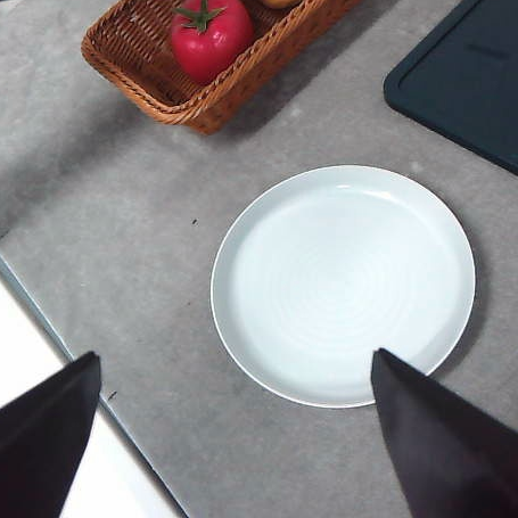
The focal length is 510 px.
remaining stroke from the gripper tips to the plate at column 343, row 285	237 millimeters.
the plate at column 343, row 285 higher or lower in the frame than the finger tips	Higher.
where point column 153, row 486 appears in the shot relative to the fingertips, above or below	Below.
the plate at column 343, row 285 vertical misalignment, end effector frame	93 millimeters down.
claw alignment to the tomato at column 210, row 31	23 millimeters left and 82 millimeters up.
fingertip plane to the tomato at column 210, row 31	401 millimeters.
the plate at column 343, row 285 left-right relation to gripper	Right.
